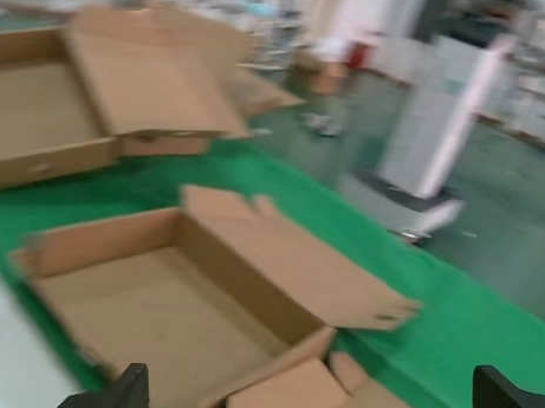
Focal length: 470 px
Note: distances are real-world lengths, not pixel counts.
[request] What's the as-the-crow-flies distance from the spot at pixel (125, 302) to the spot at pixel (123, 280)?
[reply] 3.5 cm
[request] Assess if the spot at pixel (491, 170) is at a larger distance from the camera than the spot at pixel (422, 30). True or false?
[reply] false
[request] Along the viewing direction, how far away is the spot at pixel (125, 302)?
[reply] 47.6 cm
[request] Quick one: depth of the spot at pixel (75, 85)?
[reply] 69.7 cm
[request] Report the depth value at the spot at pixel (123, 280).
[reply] 50.5 cm
